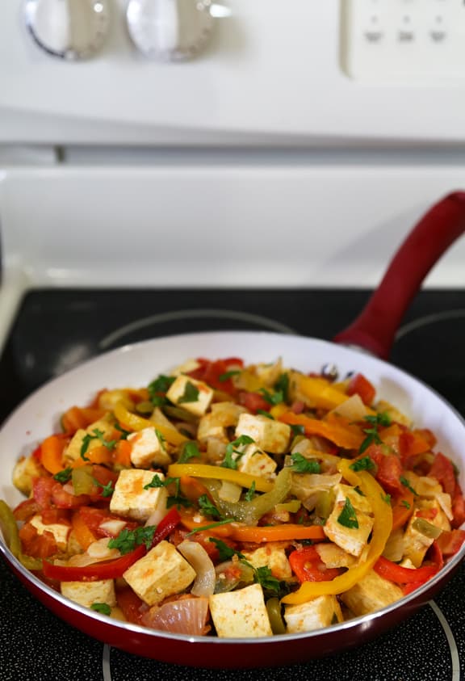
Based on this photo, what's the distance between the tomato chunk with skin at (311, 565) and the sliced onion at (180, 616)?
2.9 in

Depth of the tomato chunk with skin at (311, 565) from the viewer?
22.1 in

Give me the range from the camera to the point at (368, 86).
28.5 in

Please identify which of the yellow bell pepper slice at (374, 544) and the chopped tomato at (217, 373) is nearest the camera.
the yellow bell pepper slice

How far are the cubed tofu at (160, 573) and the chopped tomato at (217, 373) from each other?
7.7 in

